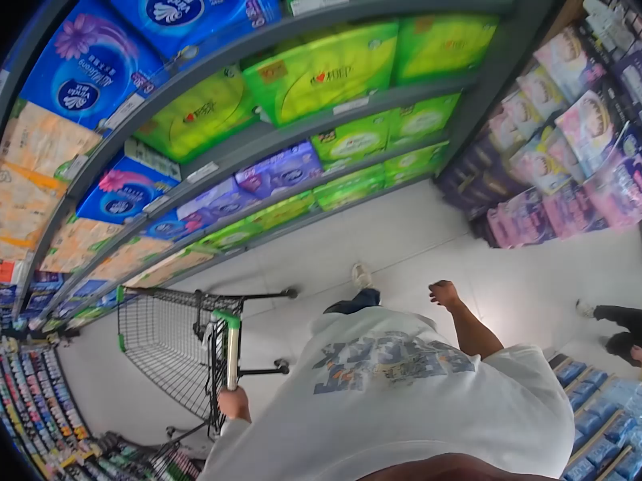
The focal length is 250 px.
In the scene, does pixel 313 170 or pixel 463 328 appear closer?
pixel 463 328

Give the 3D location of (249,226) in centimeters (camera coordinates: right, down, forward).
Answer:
(-36.0, -7.0, 121.3)

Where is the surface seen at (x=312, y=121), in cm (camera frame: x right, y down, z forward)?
(-2.6, -32.0, 61.1)

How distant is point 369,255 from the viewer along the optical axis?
1.41 m

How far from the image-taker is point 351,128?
71.7 cm

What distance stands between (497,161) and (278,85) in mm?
760

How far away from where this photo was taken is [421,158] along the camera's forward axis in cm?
106.8

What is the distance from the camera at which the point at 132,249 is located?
2.999 feet

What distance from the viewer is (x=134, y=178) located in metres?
0.52

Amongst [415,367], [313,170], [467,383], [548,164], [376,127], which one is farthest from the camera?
[313,170]

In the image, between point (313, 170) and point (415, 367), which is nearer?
point (415, 367)

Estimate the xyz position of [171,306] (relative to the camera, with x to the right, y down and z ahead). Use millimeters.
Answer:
(-814, 350, 1127)

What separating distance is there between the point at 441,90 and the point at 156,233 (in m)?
1.20

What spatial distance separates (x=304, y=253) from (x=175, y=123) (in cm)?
106.5

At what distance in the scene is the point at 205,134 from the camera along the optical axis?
594mm

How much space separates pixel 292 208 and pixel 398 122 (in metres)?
0.67

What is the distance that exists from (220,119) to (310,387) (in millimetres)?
649

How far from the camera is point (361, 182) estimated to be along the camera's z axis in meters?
1.18

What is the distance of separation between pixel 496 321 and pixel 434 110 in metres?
1.31

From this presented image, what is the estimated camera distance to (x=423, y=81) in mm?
554

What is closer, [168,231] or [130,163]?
[130,163]

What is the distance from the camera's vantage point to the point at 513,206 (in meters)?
0.71

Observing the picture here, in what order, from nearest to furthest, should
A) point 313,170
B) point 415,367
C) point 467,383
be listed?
point 467,383 → point 415,367 → point 313,170
